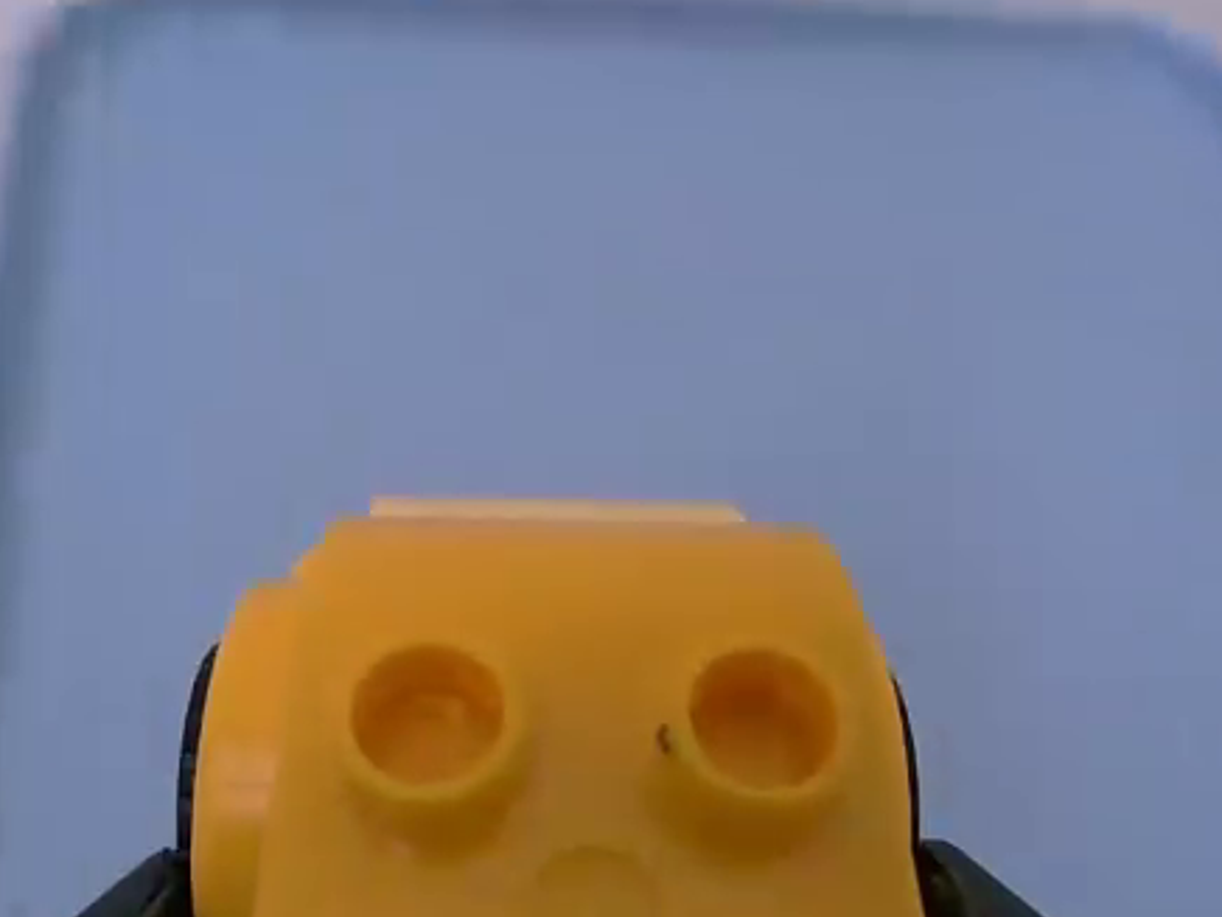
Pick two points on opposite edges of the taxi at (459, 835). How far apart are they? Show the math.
True span ≈ 4.9 cm
Endpoints: (191, 835), (915, 835)
Apparent span = 915 - 191 = 724 px
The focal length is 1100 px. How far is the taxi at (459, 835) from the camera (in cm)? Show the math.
Depth = focal length × true span / apparent span = 1100 × 4.9 / 724 = 7.4 cm
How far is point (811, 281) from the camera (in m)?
0.222
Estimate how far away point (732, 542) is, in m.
0.083
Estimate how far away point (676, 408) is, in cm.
20.5
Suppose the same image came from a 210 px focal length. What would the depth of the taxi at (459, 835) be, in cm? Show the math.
Depth = focal length × true span / apparent span = 210 × 4.9 / 724 = 1.4 cm
